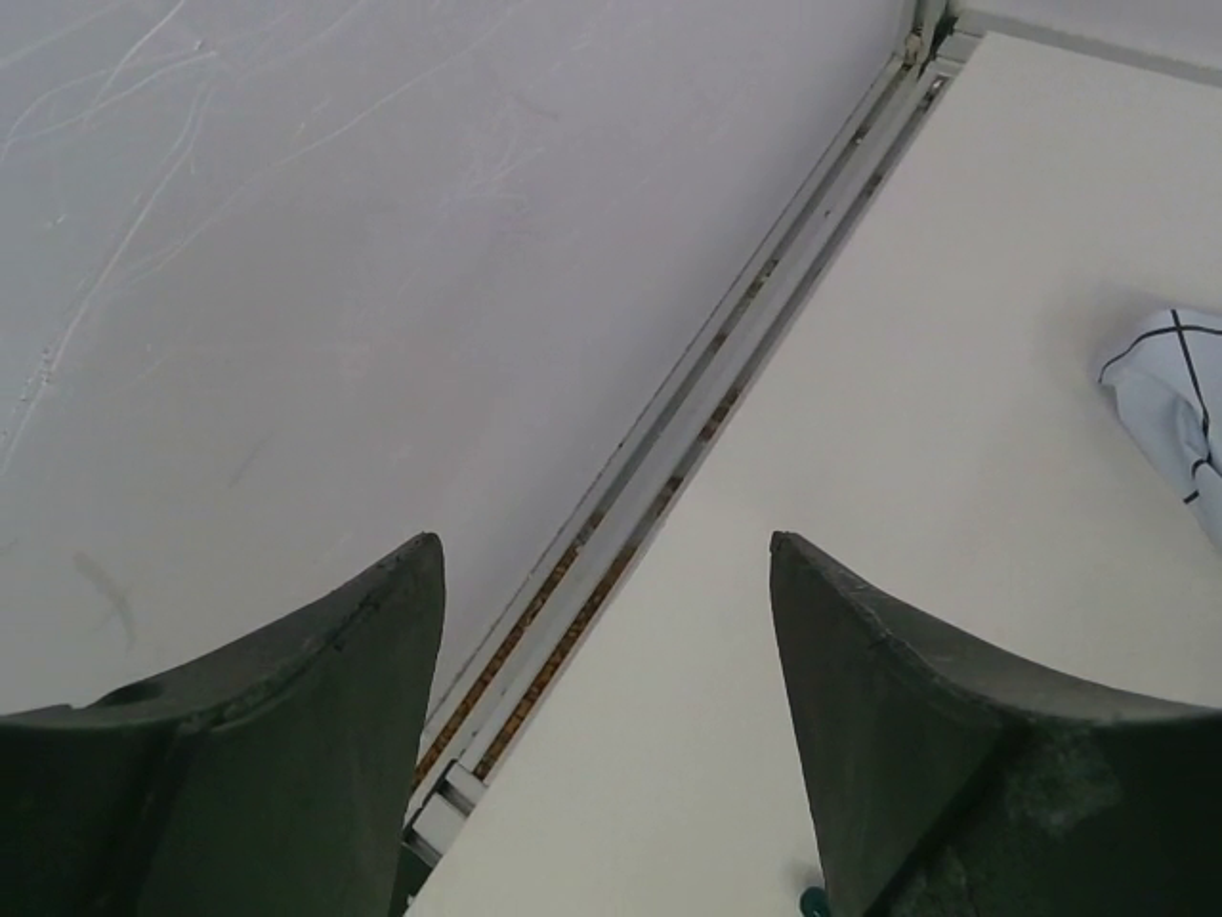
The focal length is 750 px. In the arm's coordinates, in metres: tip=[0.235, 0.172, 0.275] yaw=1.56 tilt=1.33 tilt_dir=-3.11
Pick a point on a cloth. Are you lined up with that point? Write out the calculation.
Cloth: pixel (1165, 367)
Spot straight below the gripper: (705, 716)
Gap right in the picture ≈ 0.241 m
Gap up in the picture ≈ 0.151 m
Picture right, in the arm's axes = (cos(yaw), sin(yaw)) = (cos(1.56), sin(1.56)) = (0.011, 1.000)
Picture up, in the arm's axes = (-sin(yaw), cos(yaw)) = (-1.000, 0.011)
Move = gap right * picture right + gap up * picture up = 0.241 * (0.011, 1.000) + 0.151 * (-1.000, 0.011) = (-0.148, 0.243) m
New position = tip + move = (0.235, 0.172) + (-0.148, 0.243) = (0.087, 0.415) m
Distance to move = sqrt((-0.148)^2 + 0.243^2) = 0.285 m
Lined up (within 0.02 m)? 0.285 >= 0.02, so no
